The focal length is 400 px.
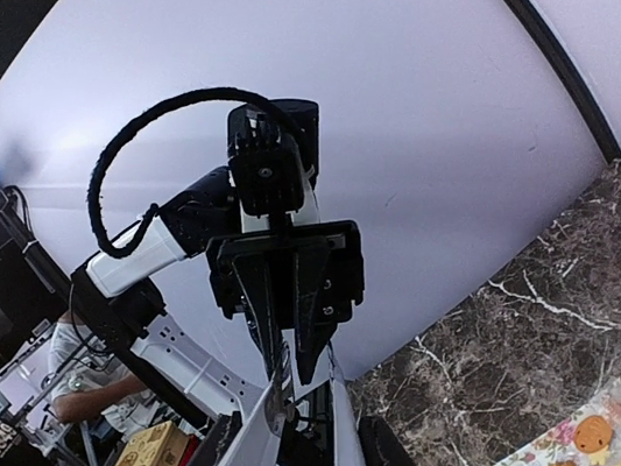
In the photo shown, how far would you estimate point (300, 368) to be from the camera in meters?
0.19

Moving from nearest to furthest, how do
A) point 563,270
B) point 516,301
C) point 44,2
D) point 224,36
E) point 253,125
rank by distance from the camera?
point 253,125 < point 563,270 < point 516,301 < point 224,36 < point 44,2

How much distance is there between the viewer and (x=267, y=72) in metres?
0.62

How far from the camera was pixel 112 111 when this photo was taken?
640mm

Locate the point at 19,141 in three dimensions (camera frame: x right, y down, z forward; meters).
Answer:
(-0.597, -0.188, 0.655)

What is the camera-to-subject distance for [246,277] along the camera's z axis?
0.748 feet

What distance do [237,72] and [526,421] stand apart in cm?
65.2

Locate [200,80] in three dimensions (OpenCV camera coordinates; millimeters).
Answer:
(-185, -258, 627)

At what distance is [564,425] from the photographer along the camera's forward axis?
0.32m

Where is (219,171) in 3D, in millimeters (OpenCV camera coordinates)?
(-84, -56, 359)

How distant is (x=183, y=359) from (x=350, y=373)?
0.38 metres

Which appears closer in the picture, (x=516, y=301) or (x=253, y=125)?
(x=253, y=125)

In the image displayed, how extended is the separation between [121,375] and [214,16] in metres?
0.95

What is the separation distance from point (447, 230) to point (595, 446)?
0.46 metres

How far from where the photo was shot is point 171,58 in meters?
0.62

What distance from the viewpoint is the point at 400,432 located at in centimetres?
50.5

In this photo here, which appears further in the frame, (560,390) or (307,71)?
(307,71)

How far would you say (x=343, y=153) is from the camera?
0.65 meters

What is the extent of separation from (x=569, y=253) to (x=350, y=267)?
45.3 centimetres

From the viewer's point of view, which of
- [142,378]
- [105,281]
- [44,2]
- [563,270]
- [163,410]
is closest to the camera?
[105,281]

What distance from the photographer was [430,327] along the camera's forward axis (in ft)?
2.20

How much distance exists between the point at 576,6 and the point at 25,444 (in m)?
3.19

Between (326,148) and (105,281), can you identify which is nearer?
(105,281)
